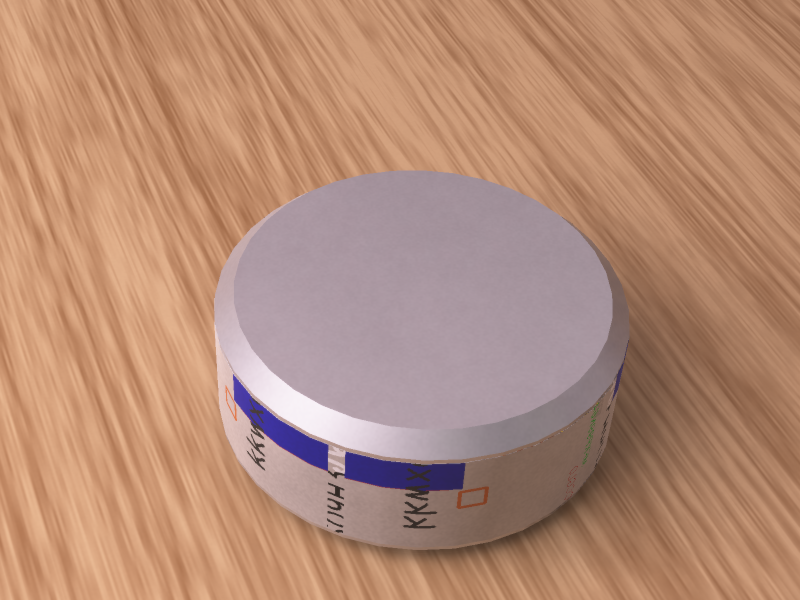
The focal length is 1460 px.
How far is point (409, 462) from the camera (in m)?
0.268
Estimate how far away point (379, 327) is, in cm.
28.7
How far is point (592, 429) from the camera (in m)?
0.287
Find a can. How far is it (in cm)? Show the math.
Pixel: (418, 358)
Endpoints: (217, 360), (624, 360)
Span in pixels = 624 - 217 = 407 px
Actual span ≈ 8.1 cm
Distance = focal length * actual span / span in pixels = 1460 * 8.1 / 407 = 29.1 cm
